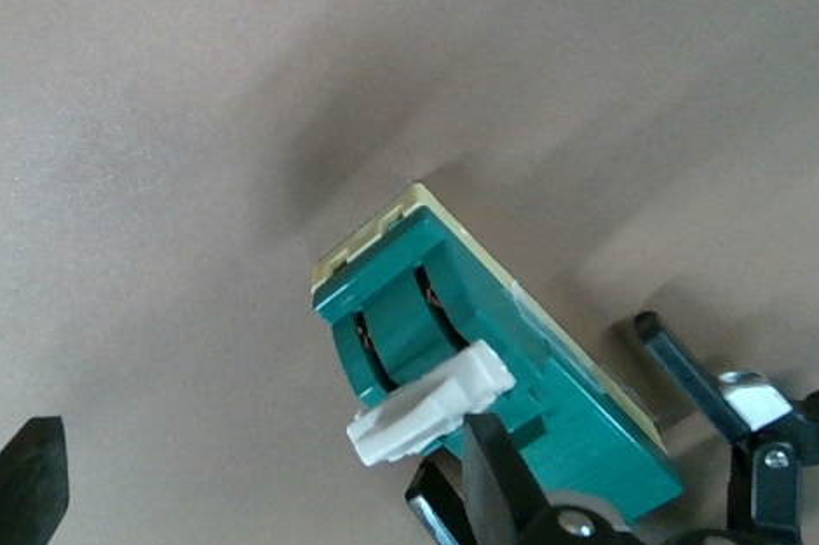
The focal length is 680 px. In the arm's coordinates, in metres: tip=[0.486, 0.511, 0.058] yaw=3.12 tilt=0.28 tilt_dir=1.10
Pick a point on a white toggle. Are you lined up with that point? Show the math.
White toggle: at (422, 411)
Going straight down, the gripper lands at: (296, 299)
Error right in the image ≈ 0.038 m
Error up in the image ≈ 0.005 m (measured parallel to the ground, though from here the point appears below the landing spot)
Image right, in the arm's axes = (cos(yaw), sin(yaw)) = (cos(3.12), sin(3.12)) = (-1.000, 0.022)
Image up, in the arm's axes = (-sin(yaw), cos(yaw)) = (-0.022, -1.000)
Move = error right × image right + error up × image up = 0.038 × (-1.000, 0.022) + 0.005 × (-0.022, -1.000) = (-0.038, -0.004) m
Goal = tip + move = (0.486, 0.511) + (-0.038, -0.004) = (0.448, 0.507) m
Length of the move = √((-0.038)² + (-0.004)²) = 0.038 m
Lined up (within 0.02 m)? 0.038 ≥ 0.02, so no
